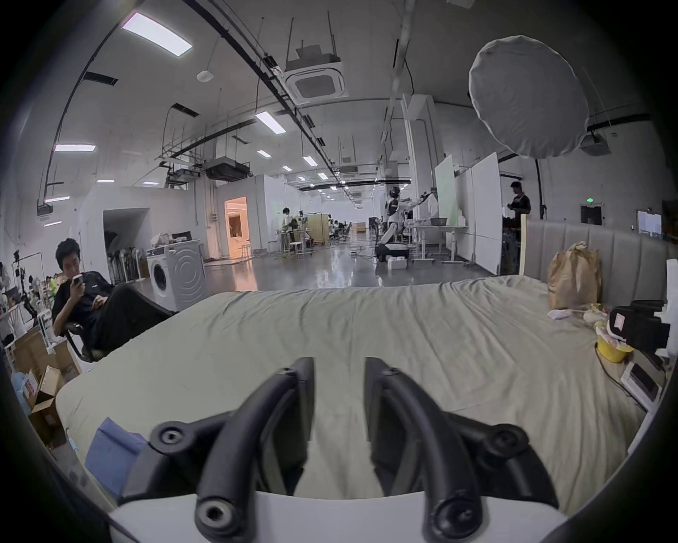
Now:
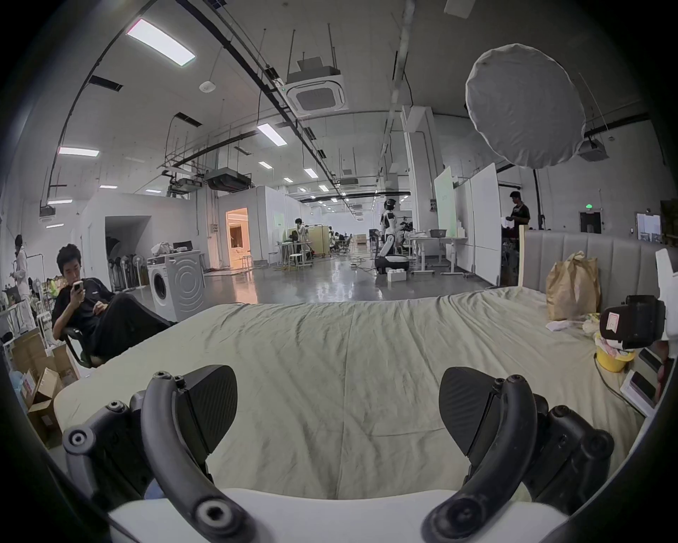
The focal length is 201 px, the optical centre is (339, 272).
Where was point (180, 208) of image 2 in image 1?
[179, 199]
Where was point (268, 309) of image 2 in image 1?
[271, 296]
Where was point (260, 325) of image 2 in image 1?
[262, 311]
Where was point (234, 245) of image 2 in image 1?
[233, 234]
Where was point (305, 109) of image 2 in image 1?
[305, 96]
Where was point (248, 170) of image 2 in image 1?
[246, 159]
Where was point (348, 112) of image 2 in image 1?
[348, 100]
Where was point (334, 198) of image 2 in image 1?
[333, 186]
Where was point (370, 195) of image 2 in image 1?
[370, 183]
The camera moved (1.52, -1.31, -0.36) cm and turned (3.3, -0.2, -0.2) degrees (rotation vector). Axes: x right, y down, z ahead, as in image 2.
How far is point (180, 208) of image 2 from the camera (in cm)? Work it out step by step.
Match in image 1: (179, 199)
Lens distortion: too large to triangulate
Depth by eye ≈ 560.3 cm
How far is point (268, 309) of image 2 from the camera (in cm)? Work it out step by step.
Match in image 1: (271, 296)
Lens distortion: small
With the camera's turn undone = (271, 296) rotated by (-3.3, 0.2, 0.2) degrees = (271, 308)
Shift in x = 271 − 268 = 3 px, too small to triangulate
Depth by eye ≈ 101.1 cm
